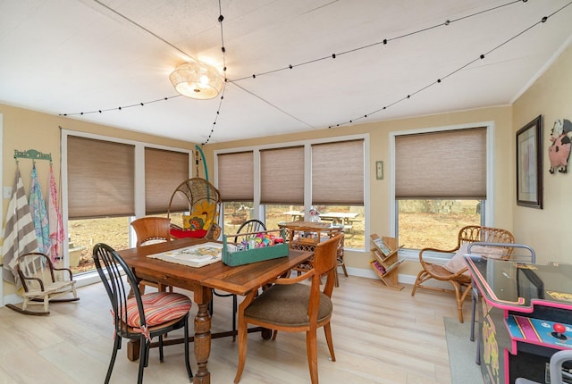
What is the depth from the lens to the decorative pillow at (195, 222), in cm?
382.4
